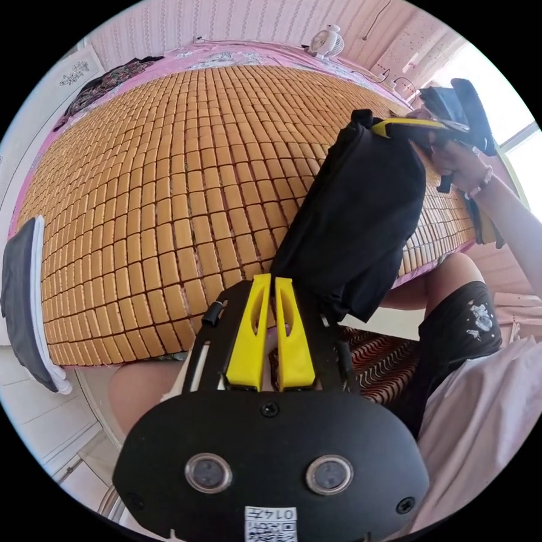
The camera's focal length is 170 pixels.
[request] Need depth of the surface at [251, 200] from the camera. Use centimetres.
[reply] Roughly 18.9 centimetres.
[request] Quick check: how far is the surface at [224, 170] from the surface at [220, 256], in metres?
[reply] The distance is about 0.115 metres.
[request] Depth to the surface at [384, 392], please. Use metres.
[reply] It's about 0.187 metres away.
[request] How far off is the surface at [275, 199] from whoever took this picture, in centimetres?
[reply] 19.5 centimetres, roughly.
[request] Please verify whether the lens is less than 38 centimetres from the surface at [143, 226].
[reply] yes
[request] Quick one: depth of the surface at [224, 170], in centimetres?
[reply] Depth: 19.1 centimetres.
